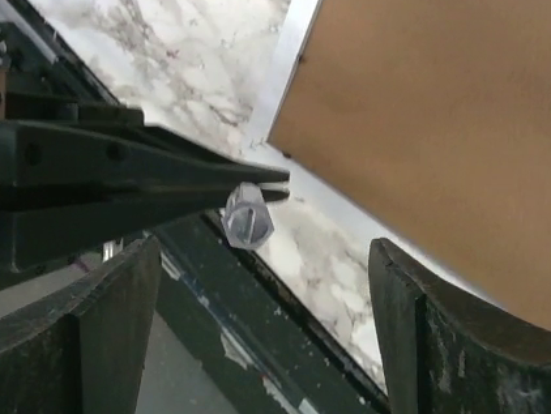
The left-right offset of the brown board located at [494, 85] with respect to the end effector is 11 cm to the right.
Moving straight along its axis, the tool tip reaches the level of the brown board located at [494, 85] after 11 cm.
